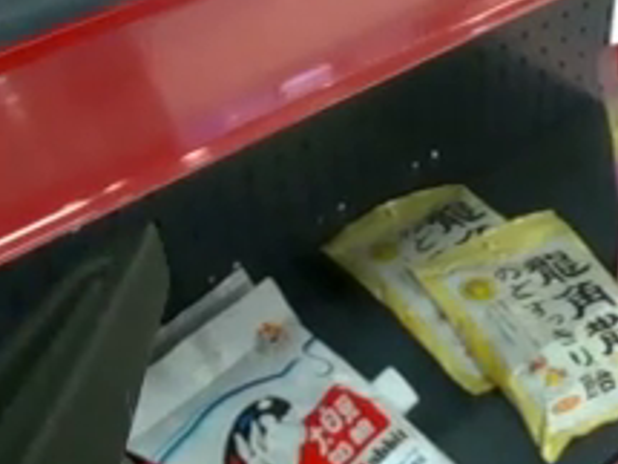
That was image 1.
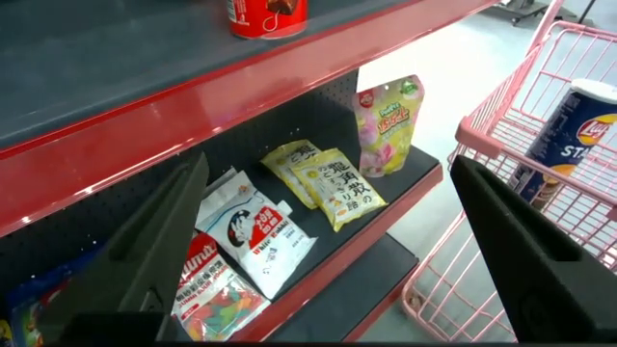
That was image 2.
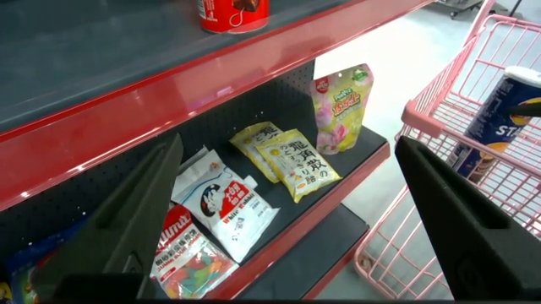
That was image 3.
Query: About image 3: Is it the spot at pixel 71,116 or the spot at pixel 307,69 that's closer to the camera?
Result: spot at pixel 71,116
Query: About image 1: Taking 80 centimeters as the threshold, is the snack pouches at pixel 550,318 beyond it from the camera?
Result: no
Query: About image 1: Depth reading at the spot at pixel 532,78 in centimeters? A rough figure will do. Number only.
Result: 80
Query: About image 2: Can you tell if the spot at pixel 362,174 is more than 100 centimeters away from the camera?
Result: no
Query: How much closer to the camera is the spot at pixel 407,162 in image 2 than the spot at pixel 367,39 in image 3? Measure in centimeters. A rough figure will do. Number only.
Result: 161
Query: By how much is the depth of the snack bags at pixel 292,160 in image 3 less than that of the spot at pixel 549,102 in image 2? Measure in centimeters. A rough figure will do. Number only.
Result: 126
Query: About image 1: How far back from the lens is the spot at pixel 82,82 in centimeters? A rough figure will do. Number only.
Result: 22
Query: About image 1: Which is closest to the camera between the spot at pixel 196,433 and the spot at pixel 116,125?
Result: spot at pixel 116,125
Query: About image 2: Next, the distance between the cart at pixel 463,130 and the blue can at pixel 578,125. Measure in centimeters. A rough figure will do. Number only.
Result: 14
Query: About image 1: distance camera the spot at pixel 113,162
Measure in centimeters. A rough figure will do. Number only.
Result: 23
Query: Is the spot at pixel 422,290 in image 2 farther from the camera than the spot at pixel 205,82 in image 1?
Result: yes
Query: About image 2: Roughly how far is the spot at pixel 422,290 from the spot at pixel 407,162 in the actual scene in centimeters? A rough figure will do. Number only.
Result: 48
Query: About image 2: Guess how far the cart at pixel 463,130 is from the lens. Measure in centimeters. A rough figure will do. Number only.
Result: 51
